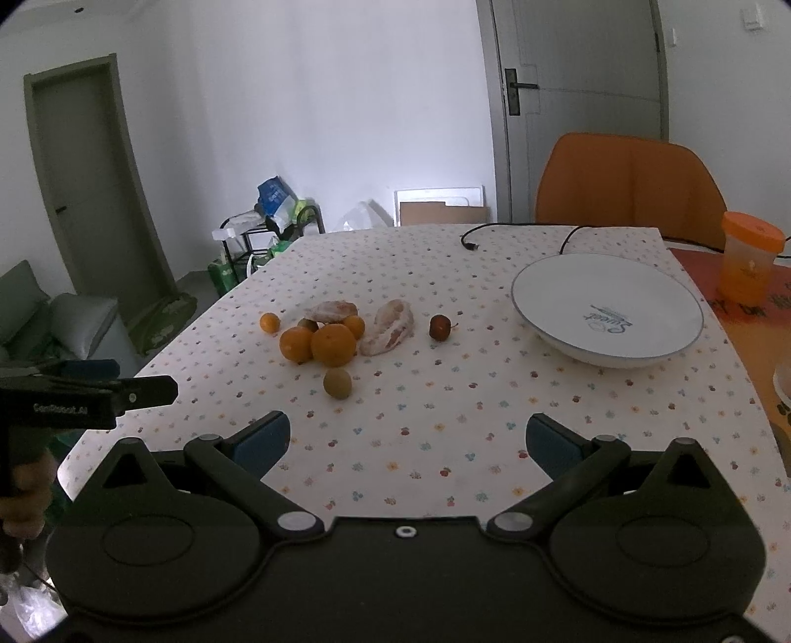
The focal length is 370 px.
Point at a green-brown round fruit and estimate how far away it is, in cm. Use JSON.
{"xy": [337, 384], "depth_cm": 30.9}
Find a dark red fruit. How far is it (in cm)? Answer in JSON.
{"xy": [439, 327], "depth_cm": 35.7}
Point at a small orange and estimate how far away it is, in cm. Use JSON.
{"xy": [270, 322], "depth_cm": 41.6}
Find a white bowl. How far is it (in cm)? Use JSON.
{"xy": [608, 309], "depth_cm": 36.1}
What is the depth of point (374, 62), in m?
1.46
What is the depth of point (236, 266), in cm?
220.0
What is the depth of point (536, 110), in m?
1.40
